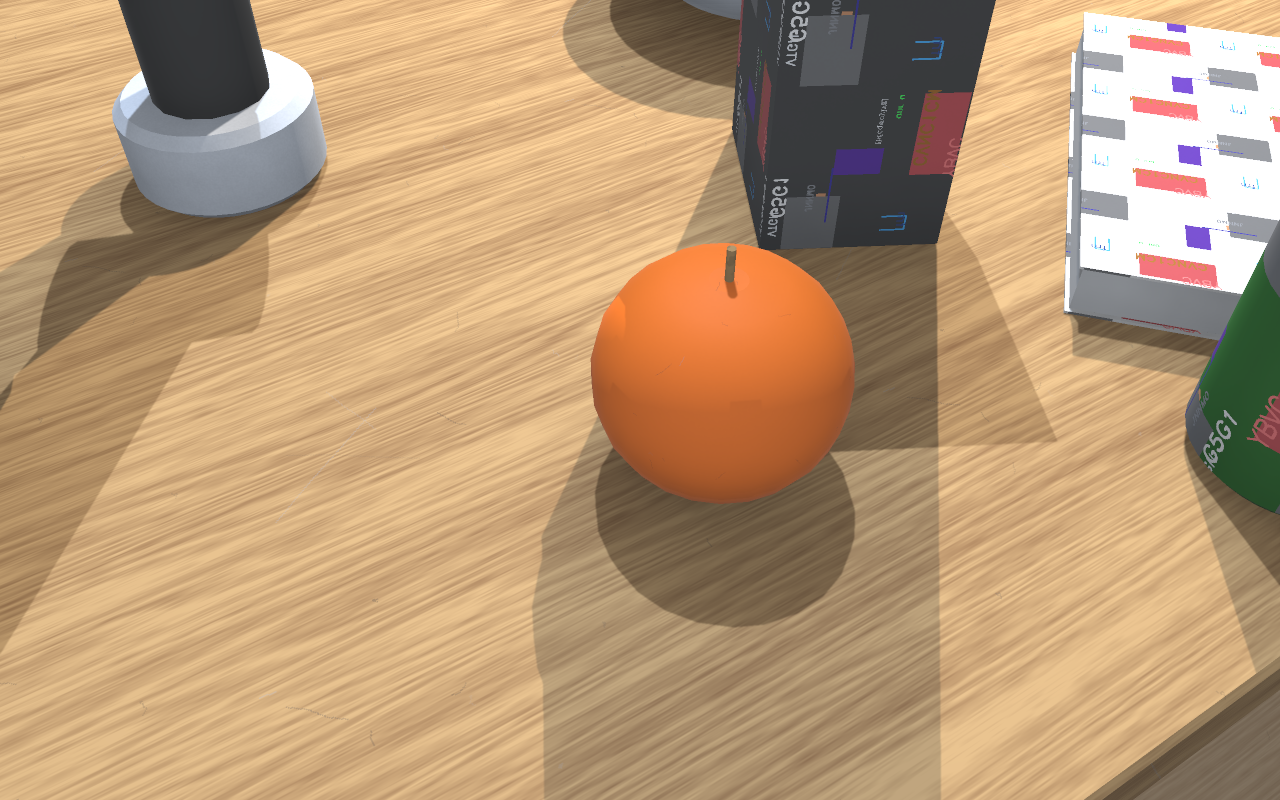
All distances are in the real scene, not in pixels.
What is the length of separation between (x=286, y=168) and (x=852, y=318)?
0.21 m

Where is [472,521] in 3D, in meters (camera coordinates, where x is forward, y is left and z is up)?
(0.327, 0.048, -0.035)

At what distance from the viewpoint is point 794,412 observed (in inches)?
11.41

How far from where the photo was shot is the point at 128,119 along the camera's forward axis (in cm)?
40.9

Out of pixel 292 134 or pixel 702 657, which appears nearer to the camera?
pixel 702 657

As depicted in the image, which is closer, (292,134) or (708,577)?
(708,577)

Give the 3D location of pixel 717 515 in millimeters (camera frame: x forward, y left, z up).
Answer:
(329, -22, -33)

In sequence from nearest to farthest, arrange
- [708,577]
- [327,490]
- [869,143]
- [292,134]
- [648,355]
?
[648,355] < [708,577] < [327,490] < [869,143] < [292,134]

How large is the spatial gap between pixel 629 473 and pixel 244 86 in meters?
0.21

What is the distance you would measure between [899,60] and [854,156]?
37mm

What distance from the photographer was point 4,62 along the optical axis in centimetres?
50.5

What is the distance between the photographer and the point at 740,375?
285 mm

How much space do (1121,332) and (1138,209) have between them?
0.05 m

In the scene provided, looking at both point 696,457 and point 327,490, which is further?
point 327,490

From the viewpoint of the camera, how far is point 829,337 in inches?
11.73

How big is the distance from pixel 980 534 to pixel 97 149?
0.37m

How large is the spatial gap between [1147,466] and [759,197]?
0.16 meters

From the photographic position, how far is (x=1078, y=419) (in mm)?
357

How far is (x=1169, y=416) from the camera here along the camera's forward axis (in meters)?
0.36

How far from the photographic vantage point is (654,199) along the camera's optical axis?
436mm

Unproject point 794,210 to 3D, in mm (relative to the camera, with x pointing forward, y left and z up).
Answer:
(402, -54, 67)

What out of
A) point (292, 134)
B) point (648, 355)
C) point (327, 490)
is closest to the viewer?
point (648, 355)

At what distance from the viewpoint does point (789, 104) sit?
0.37 meters
